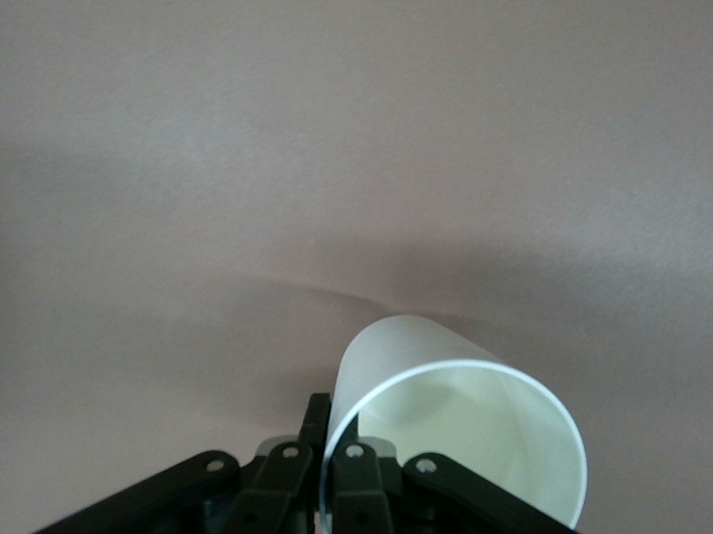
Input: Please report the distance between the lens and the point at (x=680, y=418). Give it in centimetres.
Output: ~23.2 cm
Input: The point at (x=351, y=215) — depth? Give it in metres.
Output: ~0.216 m
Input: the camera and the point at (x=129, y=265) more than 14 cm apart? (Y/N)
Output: Y
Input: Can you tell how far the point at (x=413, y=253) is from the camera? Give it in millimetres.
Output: ~219 mm
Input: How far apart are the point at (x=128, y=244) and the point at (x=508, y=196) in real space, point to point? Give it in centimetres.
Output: ~19.3 cm
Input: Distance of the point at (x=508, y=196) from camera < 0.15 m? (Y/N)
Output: N
